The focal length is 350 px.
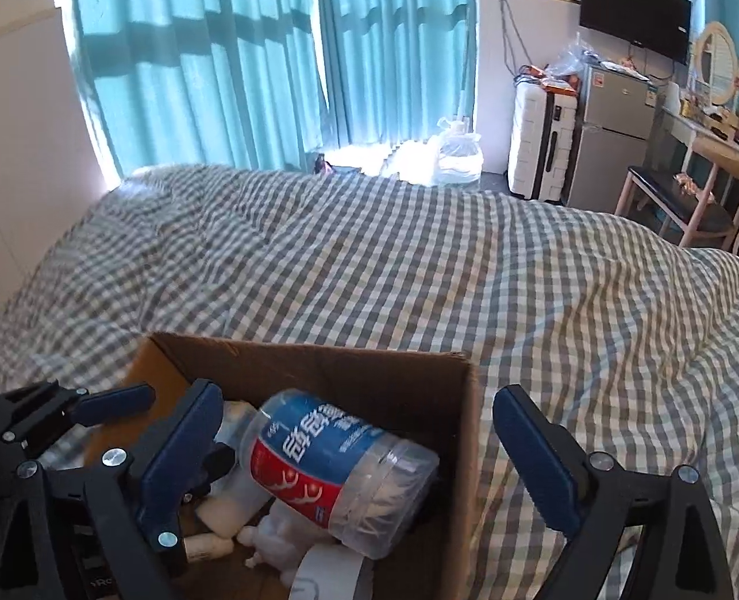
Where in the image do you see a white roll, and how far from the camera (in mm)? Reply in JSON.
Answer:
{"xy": [328, 589], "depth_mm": 122}

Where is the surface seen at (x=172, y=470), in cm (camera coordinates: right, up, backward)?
(-4.8, -4.3, -7.1)

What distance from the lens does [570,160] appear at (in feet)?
4.776

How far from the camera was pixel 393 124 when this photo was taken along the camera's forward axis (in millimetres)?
2035

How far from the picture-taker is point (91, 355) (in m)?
0.262

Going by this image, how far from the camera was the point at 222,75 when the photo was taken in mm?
1056

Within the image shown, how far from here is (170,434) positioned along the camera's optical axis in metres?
0.076

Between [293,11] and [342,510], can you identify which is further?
[293,11]

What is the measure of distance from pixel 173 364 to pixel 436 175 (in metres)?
1.418

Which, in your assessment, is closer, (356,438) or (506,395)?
(506,395)

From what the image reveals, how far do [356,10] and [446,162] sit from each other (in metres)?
1.155

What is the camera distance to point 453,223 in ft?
1.360

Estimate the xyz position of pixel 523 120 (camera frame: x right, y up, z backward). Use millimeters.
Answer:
(724, 826, -1390)

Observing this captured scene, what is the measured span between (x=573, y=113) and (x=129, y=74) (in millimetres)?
1745

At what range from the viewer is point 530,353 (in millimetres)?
276

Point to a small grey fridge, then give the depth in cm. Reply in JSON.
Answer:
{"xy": [613, 135], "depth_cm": 126.3}

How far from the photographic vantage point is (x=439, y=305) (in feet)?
1.101

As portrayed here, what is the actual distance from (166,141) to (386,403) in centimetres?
115.1

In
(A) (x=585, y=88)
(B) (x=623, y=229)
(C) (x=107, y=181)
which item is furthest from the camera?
(A) (x=585, y=88)
